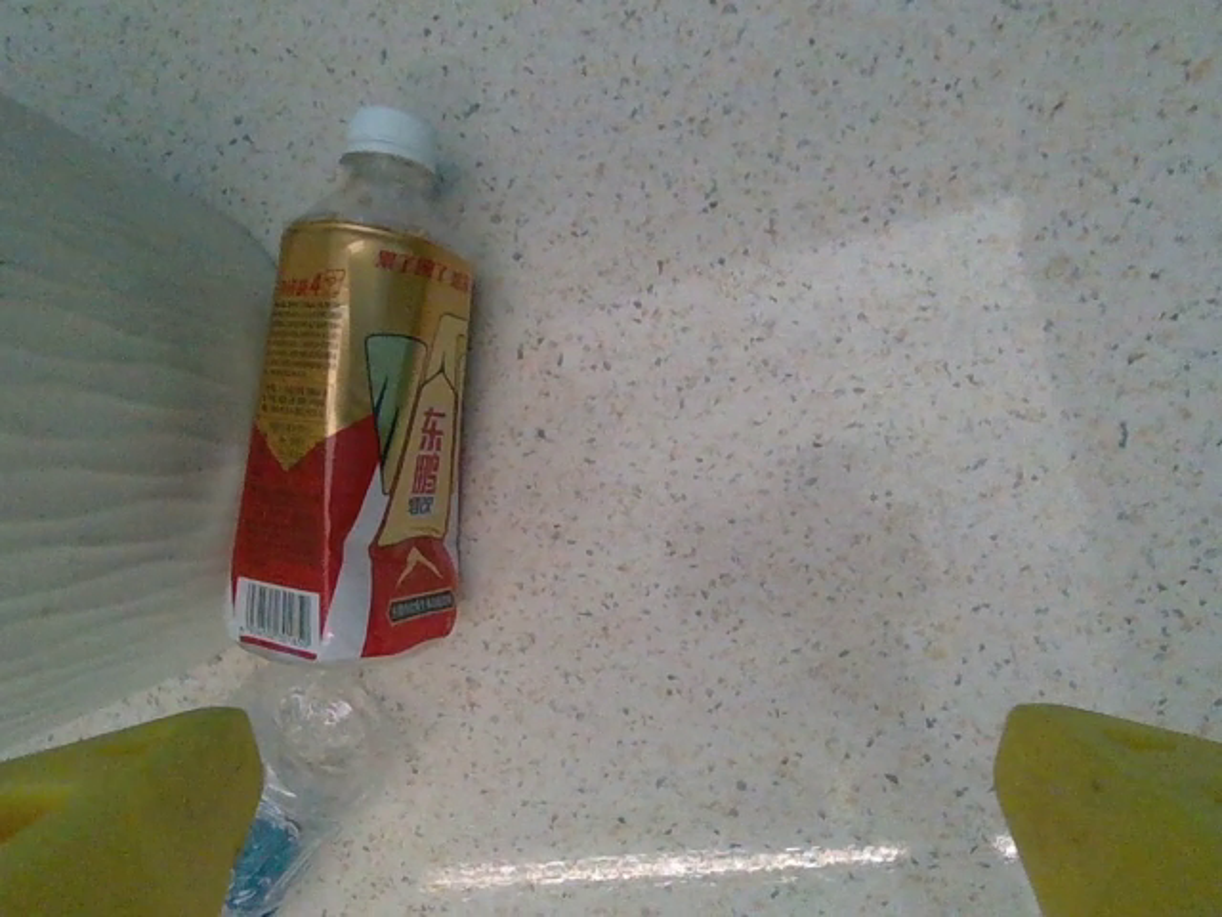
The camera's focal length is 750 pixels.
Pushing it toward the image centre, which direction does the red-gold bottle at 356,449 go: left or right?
right
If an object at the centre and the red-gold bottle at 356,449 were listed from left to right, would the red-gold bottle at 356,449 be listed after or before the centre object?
before
